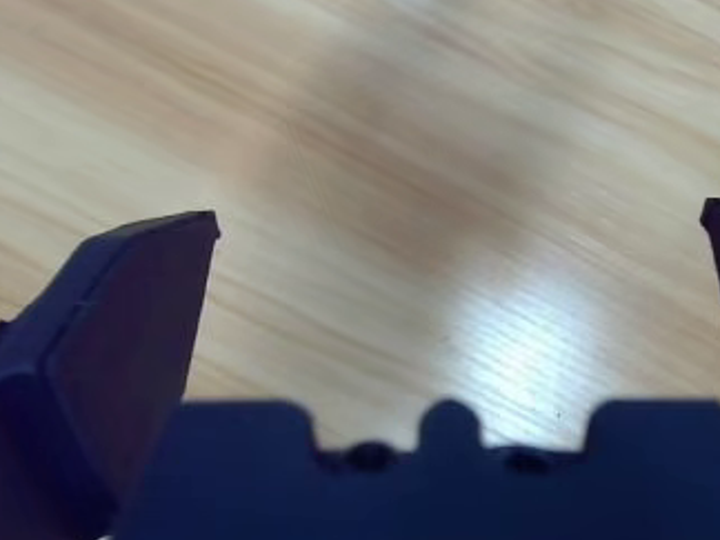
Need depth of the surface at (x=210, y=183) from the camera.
It's about 30.9 cm away.
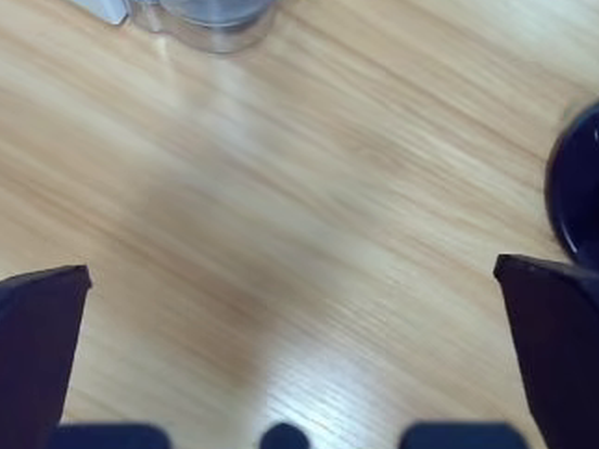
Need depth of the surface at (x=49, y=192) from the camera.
It's about 28.0 cm away.
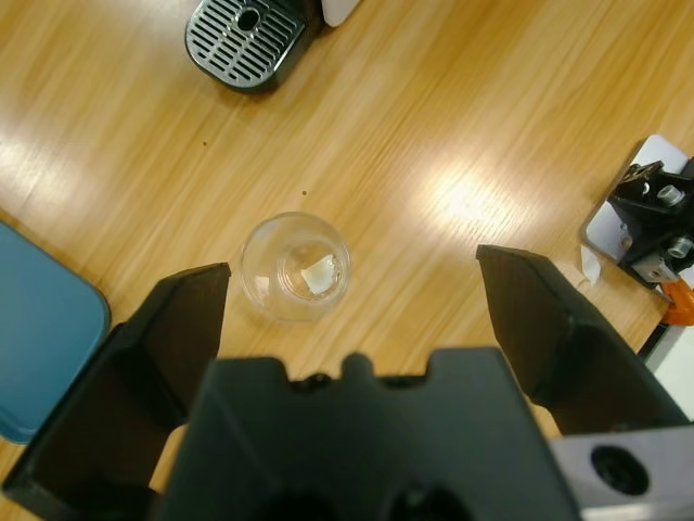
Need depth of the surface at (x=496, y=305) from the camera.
It's about 10.8 cm away.
